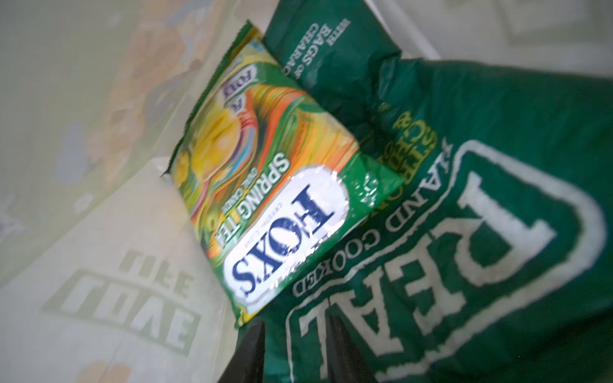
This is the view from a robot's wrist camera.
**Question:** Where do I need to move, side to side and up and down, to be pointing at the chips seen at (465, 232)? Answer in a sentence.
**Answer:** Move the gripper 64 millimetres to the right and 43 millimetres up.

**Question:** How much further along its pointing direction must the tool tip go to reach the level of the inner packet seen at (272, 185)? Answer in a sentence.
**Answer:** That'd be 44 millimetres.

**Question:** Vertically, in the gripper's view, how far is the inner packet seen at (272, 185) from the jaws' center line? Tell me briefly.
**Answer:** About 45 millimetres up.

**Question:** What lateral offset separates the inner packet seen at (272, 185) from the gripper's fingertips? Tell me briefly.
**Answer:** Best guess: 11 millimetres to the left.

